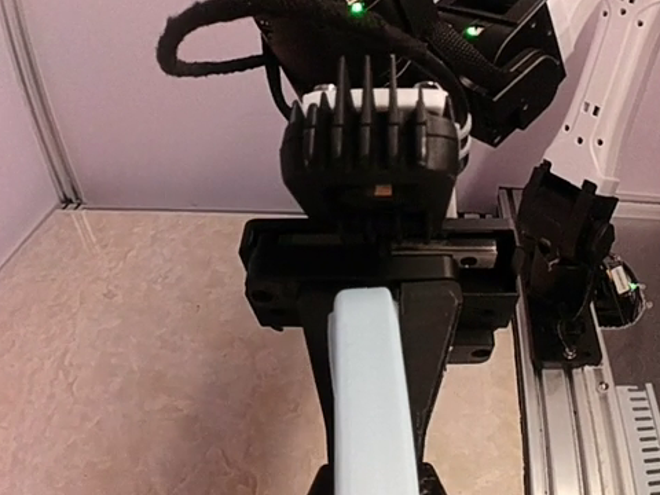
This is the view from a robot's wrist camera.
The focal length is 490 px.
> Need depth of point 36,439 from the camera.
397 mm
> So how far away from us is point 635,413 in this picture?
353 mm
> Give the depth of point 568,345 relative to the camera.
409 mm
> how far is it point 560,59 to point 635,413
315 mm
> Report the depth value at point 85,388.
446 mm
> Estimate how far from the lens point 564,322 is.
430 mm
